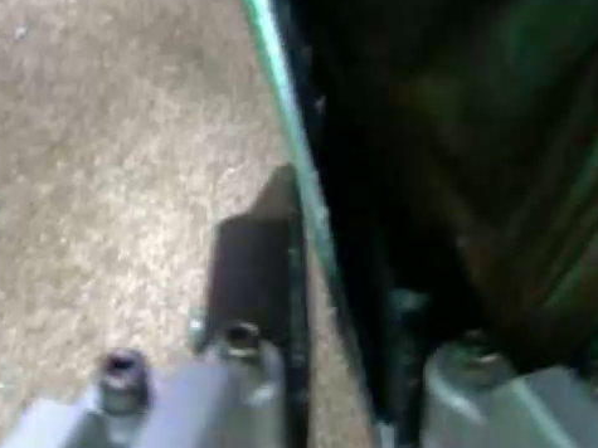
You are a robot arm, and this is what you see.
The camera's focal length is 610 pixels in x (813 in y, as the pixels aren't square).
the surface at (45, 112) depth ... 13 in
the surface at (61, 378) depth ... 11 in
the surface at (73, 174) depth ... 13 in
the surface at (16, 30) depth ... 14 in
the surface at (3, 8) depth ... 14 in
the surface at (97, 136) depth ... 13 in
